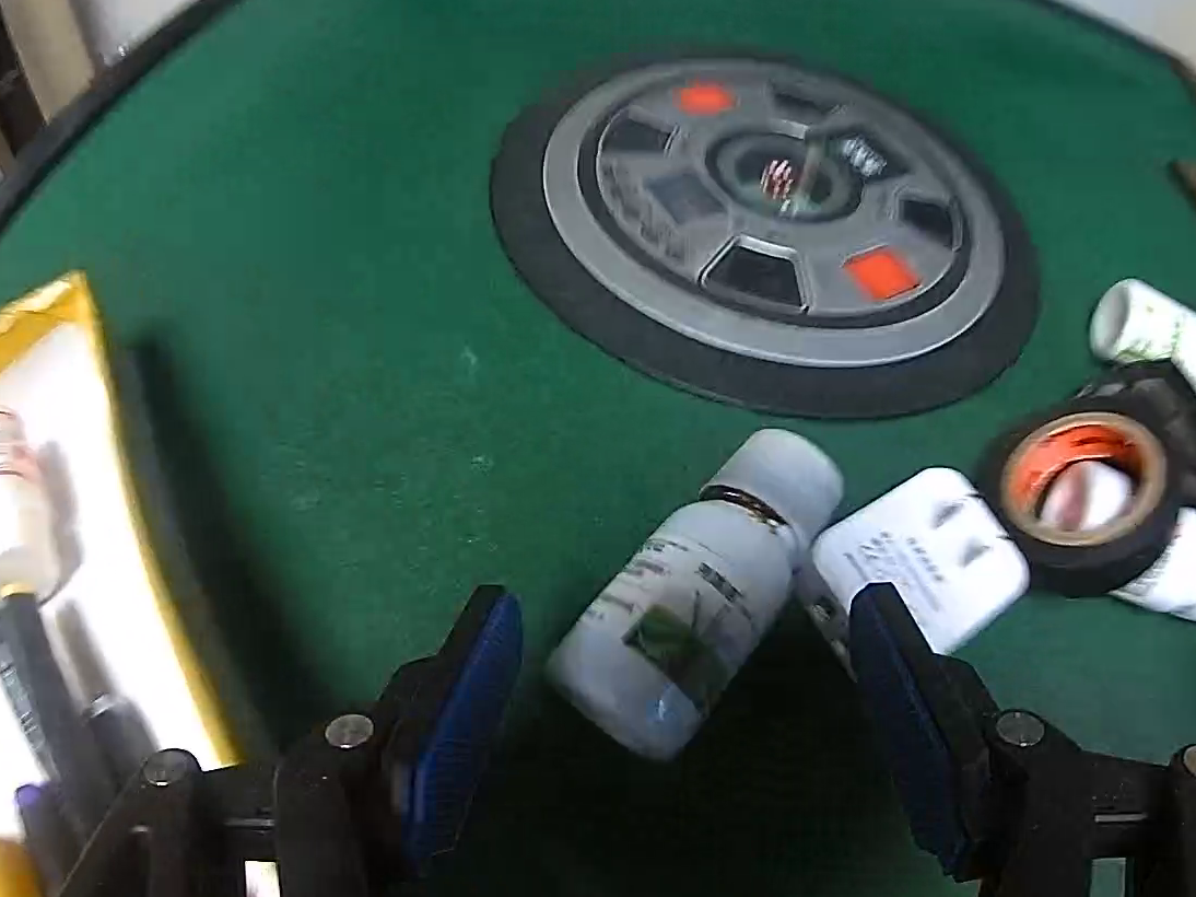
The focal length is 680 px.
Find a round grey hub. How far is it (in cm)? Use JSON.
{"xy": [772, 207], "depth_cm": 25.3}
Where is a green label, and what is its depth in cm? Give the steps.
Location: (683, 598)
Endpoints: (625, 567), (741, 661)
Apparent span = sqrt((741 - 625)^2 + (661 - 567)^2) = 149 px
Real span ≈ 3.2 cm
Distance from the camera = focal length * real span / apparent span = 680 * 3.2 / 149 = 14.6 cm
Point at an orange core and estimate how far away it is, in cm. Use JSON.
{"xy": [1089, 479], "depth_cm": 16.7}
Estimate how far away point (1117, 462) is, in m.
0.170
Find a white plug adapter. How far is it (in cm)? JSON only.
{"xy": [919, 566], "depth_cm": 15.1}
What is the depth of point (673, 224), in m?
0.240
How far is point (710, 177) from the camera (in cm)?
25.8
